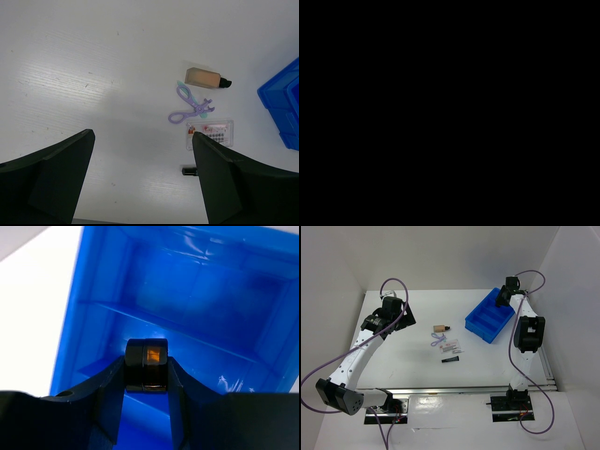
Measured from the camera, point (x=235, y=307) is 8.1 in away.
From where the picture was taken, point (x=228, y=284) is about 8.0 in away.
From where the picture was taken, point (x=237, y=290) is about 7.9 in away.
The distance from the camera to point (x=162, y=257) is 8.6 in.
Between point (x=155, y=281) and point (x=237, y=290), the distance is 3.8 in.
